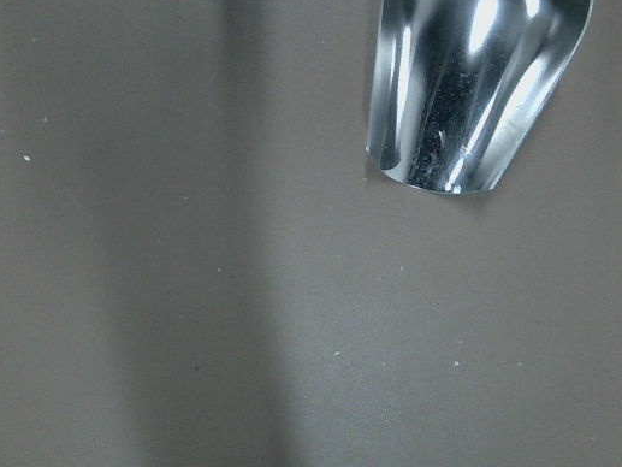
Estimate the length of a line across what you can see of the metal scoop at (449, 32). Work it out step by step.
True span ≈ 9.6 cm
Opposite edges: (380, 13), (565, 66)
Span in pixels = √((565 − 380)² + (66 − 13)²) = 192 px
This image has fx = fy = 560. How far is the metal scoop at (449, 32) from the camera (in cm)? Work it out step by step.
Distance = focal length × true span / span in pixels = 560 × 9.6 / 192 = 28.0 cm
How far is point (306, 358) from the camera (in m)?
0.32
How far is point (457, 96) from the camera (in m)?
0.28
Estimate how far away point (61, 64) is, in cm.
29.8
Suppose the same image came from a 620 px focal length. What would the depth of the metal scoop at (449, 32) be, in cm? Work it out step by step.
Distance = focal length × true span / span in pixels = 620 × 9.6 / 192 = 31.0 cm
